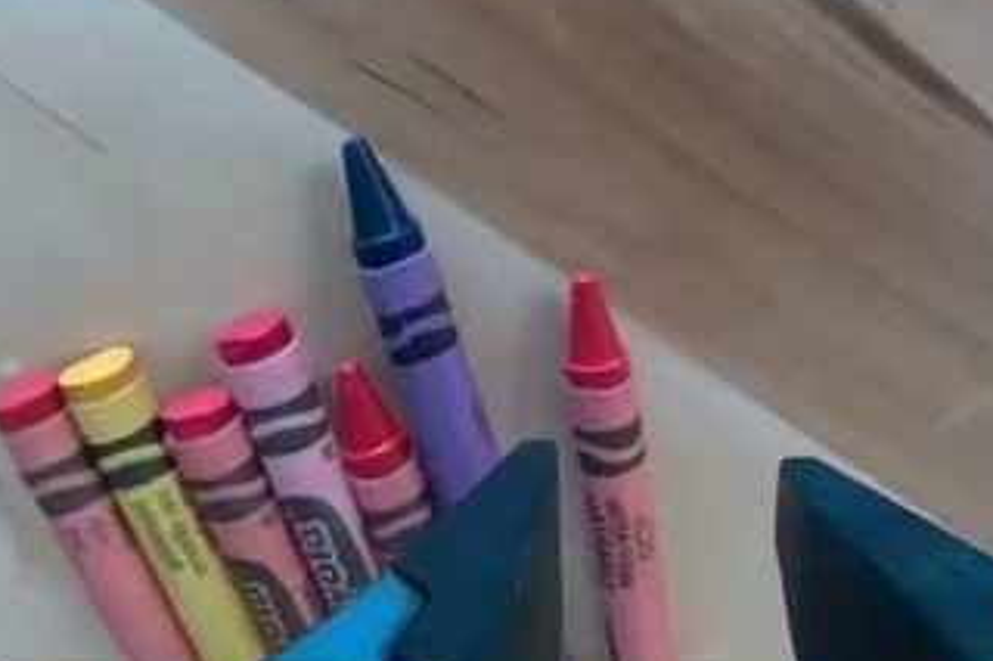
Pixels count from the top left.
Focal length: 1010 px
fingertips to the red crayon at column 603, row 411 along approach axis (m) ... 0.012
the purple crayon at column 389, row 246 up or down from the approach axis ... up
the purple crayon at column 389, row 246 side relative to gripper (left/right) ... left
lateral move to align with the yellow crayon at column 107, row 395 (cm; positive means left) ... +6.5
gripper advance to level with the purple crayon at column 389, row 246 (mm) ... 10
